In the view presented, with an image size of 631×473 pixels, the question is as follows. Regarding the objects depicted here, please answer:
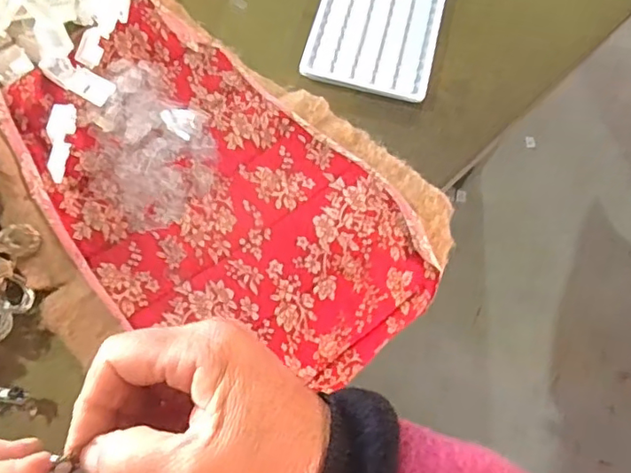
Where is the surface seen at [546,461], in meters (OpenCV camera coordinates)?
(0.386, 0.376, 0.994)

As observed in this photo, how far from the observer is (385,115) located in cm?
42.1

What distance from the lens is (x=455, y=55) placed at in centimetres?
45.2

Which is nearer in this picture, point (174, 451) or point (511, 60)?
point (174, 451)

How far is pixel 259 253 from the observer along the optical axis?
14.46 inches

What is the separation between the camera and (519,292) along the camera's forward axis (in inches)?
43.87

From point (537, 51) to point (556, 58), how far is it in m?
0.015

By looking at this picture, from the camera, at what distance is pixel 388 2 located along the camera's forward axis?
45.7 cm

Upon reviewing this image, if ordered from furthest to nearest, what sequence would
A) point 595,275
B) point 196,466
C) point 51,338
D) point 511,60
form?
point 595,275 → point 511,60 → point 51,338 → point 196,466

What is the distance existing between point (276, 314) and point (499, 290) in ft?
2.797

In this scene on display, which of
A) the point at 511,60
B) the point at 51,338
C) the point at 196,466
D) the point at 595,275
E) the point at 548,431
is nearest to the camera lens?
the point at 196,466

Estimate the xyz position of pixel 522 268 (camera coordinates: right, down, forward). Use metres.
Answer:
(0.399, 0.062, 1.129)

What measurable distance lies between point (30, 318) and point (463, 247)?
940 mm

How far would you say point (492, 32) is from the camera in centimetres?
46.2

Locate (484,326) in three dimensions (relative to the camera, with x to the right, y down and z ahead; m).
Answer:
(0.316, 0.168, 1.098)

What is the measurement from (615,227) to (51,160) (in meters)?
1.152

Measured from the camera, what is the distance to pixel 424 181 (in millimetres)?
390

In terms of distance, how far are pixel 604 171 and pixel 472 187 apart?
0.932 ft

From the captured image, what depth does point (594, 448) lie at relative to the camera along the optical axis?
1047 millimetres

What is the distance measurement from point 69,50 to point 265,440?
12.51 inches

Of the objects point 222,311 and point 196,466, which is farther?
point 222,311

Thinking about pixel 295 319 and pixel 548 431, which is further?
pixel 548 431

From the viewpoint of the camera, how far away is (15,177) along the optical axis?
0.349 m
